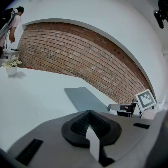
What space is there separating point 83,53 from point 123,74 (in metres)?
0.700

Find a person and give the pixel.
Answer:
(13, 23)

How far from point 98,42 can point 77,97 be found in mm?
761

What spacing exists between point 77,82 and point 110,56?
589 mm

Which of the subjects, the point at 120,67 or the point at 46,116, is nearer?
the point at 46,116

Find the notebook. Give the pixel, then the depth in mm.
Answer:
(84, 98), 256 mm

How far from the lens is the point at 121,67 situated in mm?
637

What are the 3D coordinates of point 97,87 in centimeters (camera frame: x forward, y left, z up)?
(74.1, -20.4, -5.3)

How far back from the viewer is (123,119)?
0.054m

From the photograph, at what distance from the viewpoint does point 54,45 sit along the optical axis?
582 millimetres

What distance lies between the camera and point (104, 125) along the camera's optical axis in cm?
5.9

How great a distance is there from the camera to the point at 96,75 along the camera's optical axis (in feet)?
2.267

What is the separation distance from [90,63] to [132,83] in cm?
88.3

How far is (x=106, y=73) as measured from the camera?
26.66 inches

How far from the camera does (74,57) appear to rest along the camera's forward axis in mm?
629

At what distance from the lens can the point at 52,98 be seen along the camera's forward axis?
16.8 cm

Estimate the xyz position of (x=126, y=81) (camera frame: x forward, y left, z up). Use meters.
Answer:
(0.697, -0.747, 0.040)

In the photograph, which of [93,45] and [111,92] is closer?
[93,45]

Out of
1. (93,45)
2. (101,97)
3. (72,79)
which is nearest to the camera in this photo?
(101,97)
